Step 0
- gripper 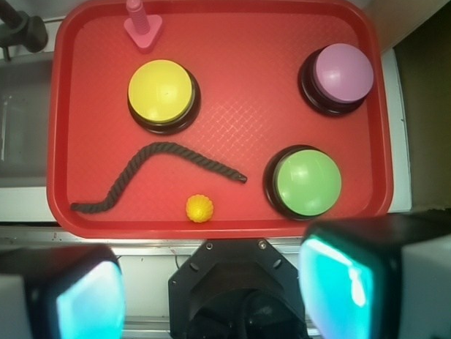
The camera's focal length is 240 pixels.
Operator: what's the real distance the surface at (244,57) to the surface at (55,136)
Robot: 10 inches.
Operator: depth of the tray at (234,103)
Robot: 12 inches.
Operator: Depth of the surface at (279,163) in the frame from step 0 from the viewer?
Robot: 10 inches.
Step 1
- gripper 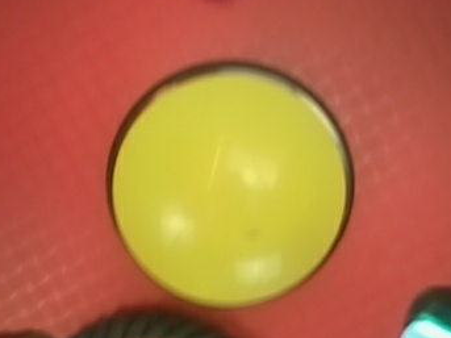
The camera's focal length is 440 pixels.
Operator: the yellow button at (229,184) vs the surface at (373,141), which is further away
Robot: The surface at (373,141).
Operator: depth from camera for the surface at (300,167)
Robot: 5 inches.
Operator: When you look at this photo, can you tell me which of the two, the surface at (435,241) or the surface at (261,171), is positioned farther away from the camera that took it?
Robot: The surface at (435,241).
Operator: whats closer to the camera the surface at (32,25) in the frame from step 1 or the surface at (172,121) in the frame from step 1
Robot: The surface at (172,121) in the frame from step 1.
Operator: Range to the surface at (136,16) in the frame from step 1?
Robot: 6 inches.
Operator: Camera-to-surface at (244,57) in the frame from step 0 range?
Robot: 12 inches.
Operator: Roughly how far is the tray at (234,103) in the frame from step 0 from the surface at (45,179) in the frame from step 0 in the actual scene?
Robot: 10 inches.
